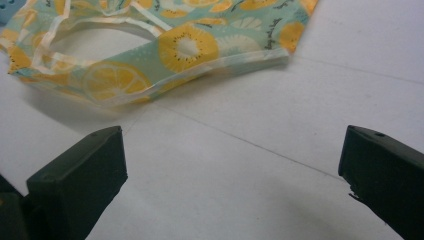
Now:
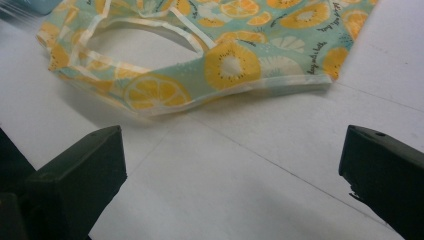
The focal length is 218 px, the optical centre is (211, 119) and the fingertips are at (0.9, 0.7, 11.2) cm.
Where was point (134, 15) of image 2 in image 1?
[98, 15]
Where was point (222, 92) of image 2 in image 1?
[181, 74]
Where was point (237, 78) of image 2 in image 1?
[195, 59]
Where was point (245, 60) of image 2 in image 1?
[202, 41]
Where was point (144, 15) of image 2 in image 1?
[108, 14]
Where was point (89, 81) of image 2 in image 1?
[45, 76]
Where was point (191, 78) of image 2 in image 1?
[147, 62]
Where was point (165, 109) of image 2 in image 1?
[127, 97]
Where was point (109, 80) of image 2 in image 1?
[64, 72]
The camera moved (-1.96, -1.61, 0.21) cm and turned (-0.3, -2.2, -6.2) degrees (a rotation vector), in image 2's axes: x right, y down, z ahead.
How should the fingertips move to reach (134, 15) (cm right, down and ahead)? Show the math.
Same point in image 1: (98, 15)
Lens distortion: small
Without the rotation = (98, 15) rotated by (0.3, 2.2, 6.2) degrees = (120, 4)
Parallax in x = 120 - 134 = -14 px
Pixels from centre = 120 - 211 = -91 px
Depth = (focal length * move right - pixels from centre * move ahead) / parallax = (218 * (-1.96) - (-91) * 0.21) / (-14) = (-427.28 - (-19.11)) / (-14) = -408.17 / (-14) = 29.2 cm
Right of the camera ~ -10.4 cm
Down from the camera ~ -14.0 cm
From the fingertips = (right, down, depth) - fingertips = (-10.4, -14.0, 29.2) - (0.9, 0.7, 11.2) = (-11.3, -14.7, 18.0) cm
Between the fingers? no
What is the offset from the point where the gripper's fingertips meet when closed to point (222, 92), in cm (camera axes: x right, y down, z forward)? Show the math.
Same point in image 1: (181, 74)
Lens distortion: small
Without the rotation = (181, 74) rotated by (0.3, 2.2, 6.2) degrees = (195, 70)
Parallax in x = 195 - 222 = -27 px
Pixels from centre = 195 - 211 = -16 px
Depth = (focal length * move right - pixels from centre * move ahead) / parallax = (218 * (-1.96) - (-16) * 0.21) / (-27) = (-427.28 - (-3.36)) / (-27) = -423.92 / (-27) = 15.7 cm
Right of the camera = (x - centre x) * depth / focal length = (222 - 211) * 15.7 / 218 = 0.8 cm
Down from the camera = (y - centre y) * depth / focal length = (92 - 119) * 15.7 / 218 = -1.9 cm
From the fingertips = (right, down, depth) - fingertips = (0.8, -1.9, 15.7) - (0.9, 0.7, 11.2) = (-0.1, -2.6, 4.5) cm
Between the fingers? no
